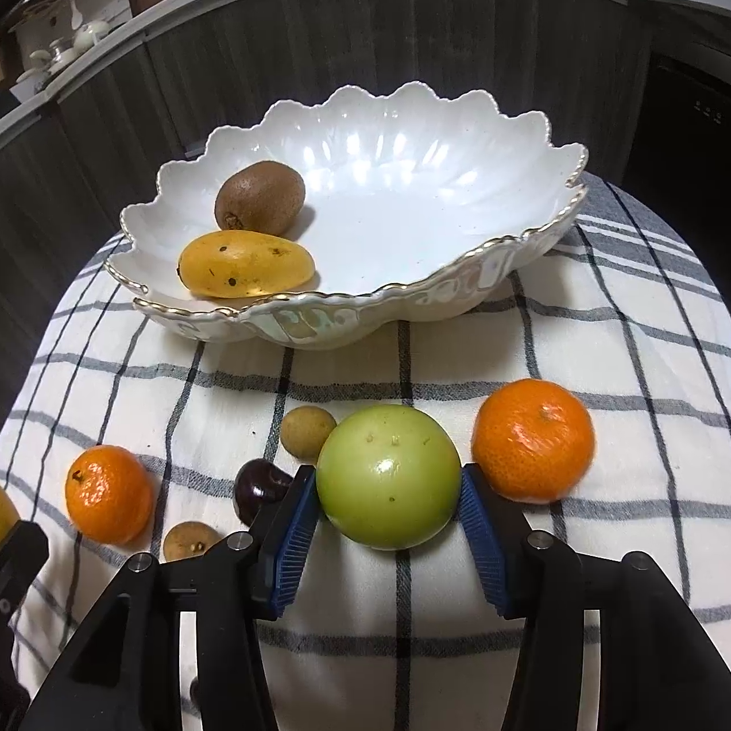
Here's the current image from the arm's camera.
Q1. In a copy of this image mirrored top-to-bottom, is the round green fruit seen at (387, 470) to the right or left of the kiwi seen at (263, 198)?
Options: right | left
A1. right

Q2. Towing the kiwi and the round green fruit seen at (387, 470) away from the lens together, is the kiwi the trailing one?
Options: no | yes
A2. no

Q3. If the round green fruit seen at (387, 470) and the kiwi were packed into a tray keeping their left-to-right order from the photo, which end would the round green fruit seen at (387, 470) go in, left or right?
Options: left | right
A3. right

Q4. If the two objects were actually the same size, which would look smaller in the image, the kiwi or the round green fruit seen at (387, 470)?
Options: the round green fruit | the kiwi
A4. the kiwi

